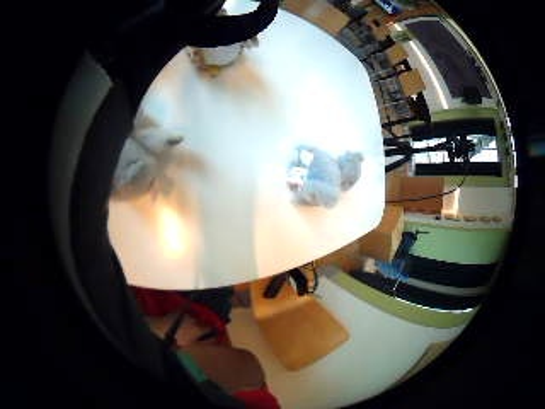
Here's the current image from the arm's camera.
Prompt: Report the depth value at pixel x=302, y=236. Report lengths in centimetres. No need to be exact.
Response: 25 cm

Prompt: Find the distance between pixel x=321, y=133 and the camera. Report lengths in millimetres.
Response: 246 mm

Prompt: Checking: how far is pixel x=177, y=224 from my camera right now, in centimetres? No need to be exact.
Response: 16 cm

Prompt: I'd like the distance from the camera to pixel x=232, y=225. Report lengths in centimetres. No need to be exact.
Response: 19 cm

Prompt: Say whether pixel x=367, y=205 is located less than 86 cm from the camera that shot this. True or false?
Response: true

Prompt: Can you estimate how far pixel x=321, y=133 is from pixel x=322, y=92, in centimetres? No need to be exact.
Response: 12 cm

